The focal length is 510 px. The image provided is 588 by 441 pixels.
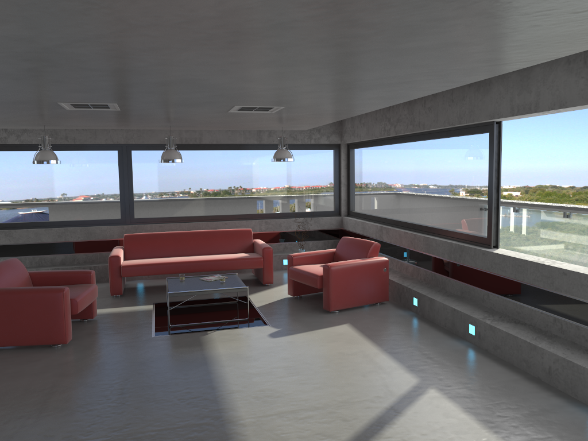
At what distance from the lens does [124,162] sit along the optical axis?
9.38 meters

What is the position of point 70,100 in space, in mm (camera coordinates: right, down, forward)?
(-2177, -1171, 4957)

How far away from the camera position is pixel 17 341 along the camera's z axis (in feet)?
18.4

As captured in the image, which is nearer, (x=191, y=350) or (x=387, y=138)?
(x=191, y=350)

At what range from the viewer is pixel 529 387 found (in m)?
4.47

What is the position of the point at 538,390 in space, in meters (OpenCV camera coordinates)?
(2.12, 1.47, 4.40)

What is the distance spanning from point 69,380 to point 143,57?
10.5 ft

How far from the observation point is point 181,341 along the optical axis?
5.81 metres

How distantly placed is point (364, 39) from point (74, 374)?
410 centimetres

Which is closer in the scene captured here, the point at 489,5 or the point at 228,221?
the point at 489,5

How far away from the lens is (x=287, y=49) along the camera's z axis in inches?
119

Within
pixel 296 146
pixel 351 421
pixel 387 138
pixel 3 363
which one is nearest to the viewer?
pixel 351 421

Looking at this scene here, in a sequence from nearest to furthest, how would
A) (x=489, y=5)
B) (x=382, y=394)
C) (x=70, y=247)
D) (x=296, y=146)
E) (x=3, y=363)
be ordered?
1. (x=489, y=5)
2. (x=382, y=394)
3. (x=3, y=363)
4. (x=70, y=247)
5. (x=296, y=146)

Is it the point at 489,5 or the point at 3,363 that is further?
the point at 3,363

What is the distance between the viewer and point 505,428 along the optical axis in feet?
12.4

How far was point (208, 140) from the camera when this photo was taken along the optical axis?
9662 mm

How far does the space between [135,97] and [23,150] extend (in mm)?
5224

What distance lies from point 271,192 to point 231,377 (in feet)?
19.1

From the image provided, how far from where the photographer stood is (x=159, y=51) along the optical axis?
3.02m

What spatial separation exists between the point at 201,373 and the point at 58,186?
5.84m

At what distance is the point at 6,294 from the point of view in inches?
219

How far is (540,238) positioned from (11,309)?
7773 mm

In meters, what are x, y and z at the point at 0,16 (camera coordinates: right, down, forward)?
(-1.33, -0.93, 2.31)
